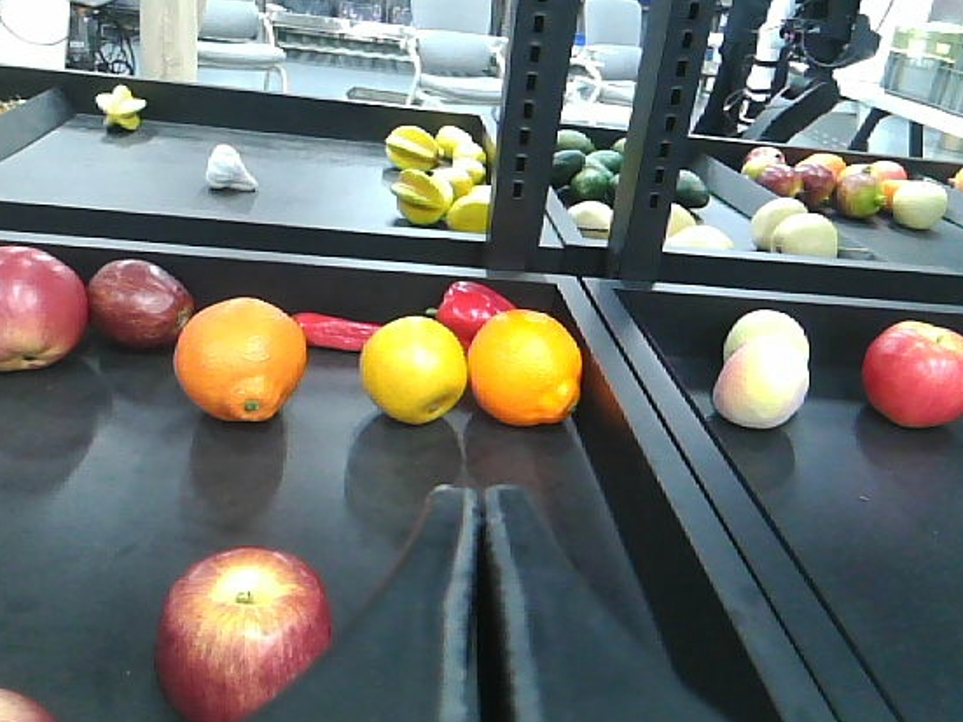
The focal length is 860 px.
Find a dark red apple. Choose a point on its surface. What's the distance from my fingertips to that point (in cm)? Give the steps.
Where the fingertips would meet: at (481, 552), depth: about 12.0 cm
Dark red apple: at (142, 306), depth: about 71.6 cm
Forward = object depth - fingertip depth = 71.6 - 12.0 = 59.6 cm
Right of the fingertips: about -27.9 cm
Down from the fingertips: about -5.5 cm
Straight-line distance = sqrt(forward^2 + right^2 + down^2) = sqrt(59.6^2 + (-27.9)^2 + (-5.5)^2) = 66.0 cm
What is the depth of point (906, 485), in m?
0.696
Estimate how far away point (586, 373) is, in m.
0.703
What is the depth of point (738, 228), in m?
1.341
